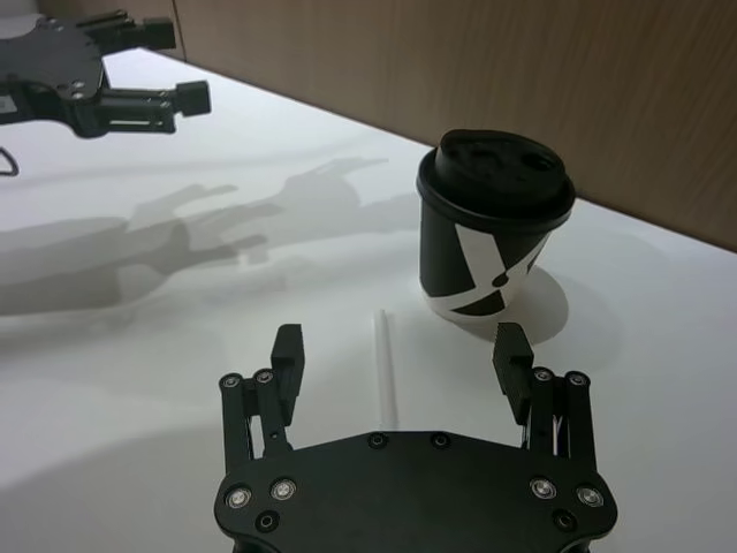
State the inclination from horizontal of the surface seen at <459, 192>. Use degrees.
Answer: 72
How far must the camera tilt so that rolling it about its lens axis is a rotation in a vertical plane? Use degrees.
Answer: 44
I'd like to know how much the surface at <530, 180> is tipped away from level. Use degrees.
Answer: 1
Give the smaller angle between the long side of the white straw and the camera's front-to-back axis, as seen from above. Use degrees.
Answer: 6
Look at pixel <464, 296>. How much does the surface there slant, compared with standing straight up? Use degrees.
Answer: 8
